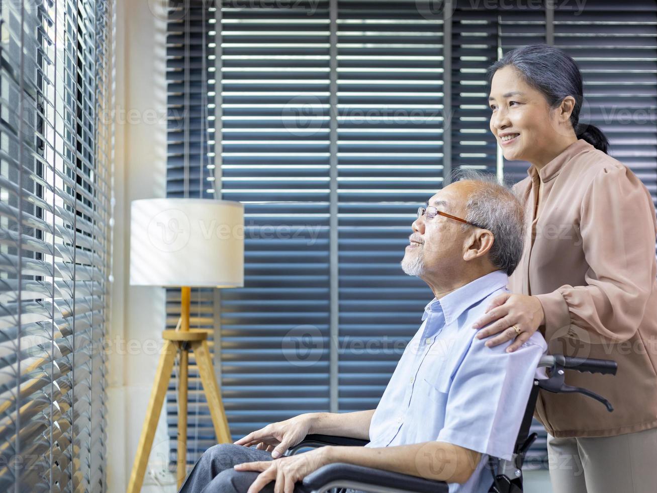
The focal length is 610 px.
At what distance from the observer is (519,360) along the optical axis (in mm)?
1463

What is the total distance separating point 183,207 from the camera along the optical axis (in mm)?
2487

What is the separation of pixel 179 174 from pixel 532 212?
191 centimetres

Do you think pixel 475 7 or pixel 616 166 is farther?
pixel 475 7

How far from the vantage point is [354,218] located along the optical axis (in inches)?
125

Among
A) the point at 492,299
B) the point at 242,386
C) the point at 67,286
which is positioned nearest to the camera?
the point at 492,299

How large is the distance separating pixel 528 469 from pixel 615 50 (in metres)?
2.26

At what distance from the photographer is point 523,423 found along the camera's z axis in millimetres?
1455

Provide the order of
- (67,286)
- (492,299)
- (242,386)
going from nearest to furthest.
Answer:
(492,299), (67,286), (242,386)

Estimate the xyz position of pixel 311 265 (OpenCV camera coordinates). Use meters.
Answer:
(-0.09, 0.10, 3.16)

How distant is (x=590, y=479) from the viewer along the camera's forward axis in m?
1.65

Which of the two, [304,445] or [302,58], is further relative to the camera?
[302,58]

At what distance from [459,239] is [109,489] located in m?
2.29

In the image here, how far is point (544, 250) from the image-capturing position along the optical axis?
5.70 ft

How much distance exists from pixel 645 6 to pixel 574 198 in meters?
2.23

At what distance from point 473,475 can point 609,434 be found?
40 cm

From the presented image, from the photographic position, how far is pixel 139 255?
8.36 feet

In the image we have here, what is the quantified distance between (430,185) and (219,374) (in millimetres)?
1467

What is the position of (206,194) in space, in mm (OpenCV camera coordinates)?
(-627, -268, 3140)

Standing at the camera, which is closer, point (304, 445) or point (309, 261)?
point (304, 445)

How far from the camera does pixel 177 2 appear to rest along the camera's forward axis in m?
3.16

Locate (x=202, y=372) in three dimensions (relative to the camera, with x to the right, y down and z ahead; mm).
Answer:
(-554, 554, 2686)

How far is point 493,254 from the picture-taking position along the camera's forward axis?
1706 millimetres
